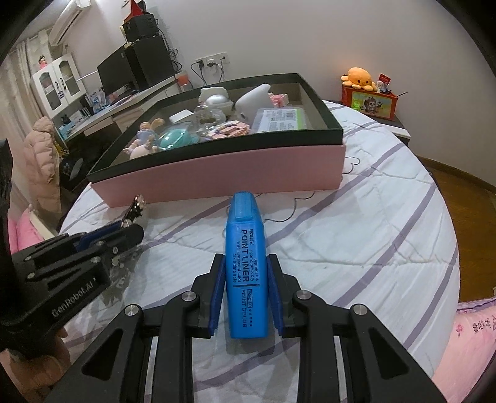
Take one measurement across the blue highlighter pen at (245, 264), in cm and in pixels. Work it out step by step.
Physical size ≈ 2.3 cm
Opposite edges: (225, 265), (266, 264)
Apparent size = √((266 - 225)² + (265 - 264)²) = 41 px
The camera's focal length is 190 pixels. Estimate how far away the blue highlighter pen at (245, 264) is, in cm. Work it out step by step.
Distance = focal length × physical size / apparent size = 190 × 2.3 / 41 = 10.7 cm
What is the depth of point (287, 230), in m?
0.142
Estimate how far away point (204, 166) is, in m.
0.153
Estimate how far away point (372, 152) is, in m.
0.176
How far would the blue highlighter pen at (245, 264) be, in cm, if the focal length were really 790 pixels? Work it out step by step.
Distance = focal length × physical size / apparent size = 790 × 2.3 / 41 = 44.3 cm
